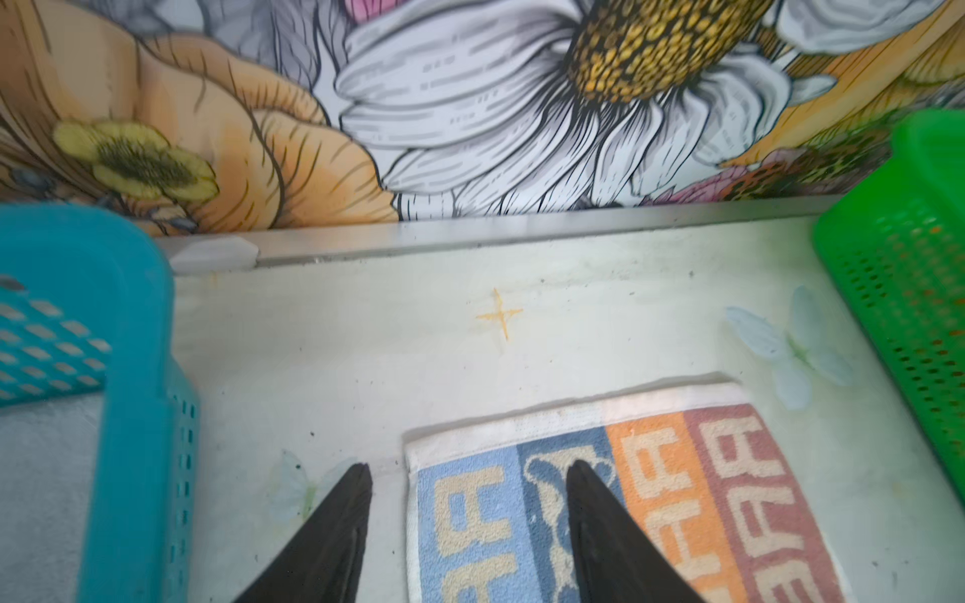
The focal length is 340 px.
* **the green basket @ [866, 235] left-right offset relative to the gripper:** right by 33.2 centimetres
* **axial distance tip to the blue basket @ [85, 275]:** 4.3 centimetres
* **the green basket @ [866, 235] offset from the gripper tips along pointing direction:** 20.5 centimetres
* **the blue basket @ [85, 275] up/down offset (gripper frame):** up by 4.2 centimetres
